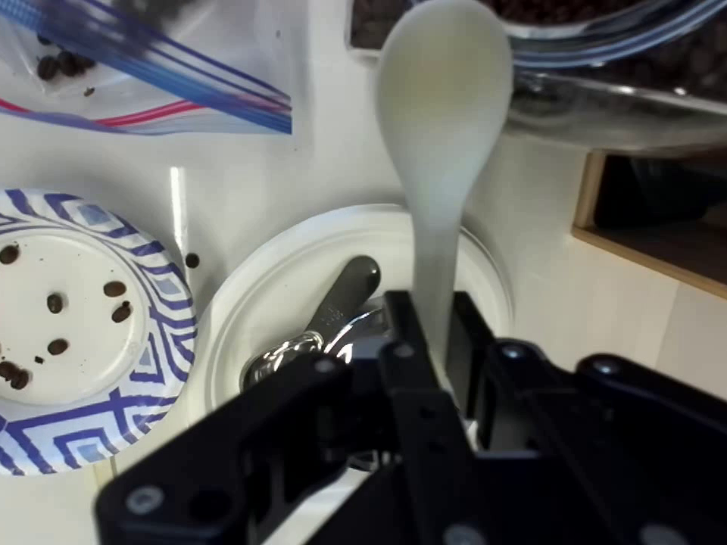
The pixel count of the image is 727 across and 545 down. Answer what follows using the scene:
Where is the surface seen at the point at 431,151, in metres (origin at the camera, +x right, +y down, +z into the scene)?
(0.019, -0.035, 0.163)

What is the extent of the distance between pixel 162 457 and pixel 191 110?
22.0 centimetres

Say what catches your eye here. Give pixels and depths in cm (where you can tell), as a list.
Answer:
- white spoon (445, 91): 16.0 cm
- glass container (668, 113)

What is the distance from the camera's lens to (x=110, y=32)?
0.595ft

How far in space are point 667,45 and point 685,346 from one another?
33.2 cm

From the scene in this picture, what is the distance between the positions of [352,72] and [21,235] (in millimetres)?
192

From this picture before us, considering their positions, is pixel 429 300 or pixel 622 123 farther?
pixel 622 123

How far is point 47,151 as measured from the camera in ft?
0.855

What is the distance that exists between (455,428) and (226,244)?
0.787 feet

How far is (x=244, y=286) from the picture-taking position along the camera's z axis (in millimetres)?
303

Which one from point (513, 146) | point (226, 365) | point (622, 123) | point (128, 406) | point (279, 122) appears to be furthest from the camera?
point (513, 146)

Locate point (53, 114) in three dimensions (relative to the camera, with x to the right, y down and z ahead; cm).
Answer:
(-13.8, -7.0, 23.9)

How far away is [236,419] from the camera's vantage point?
0.101 meters

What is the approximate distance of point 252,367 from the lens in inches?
12.88

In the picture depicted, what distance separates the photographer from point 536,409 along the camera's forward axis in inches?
4.00

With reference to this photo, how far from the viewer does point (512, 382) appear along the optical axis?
118 millimetres

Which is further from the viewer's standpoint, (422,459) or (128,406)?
(128,406)

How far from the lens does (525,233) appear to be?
39.4cm
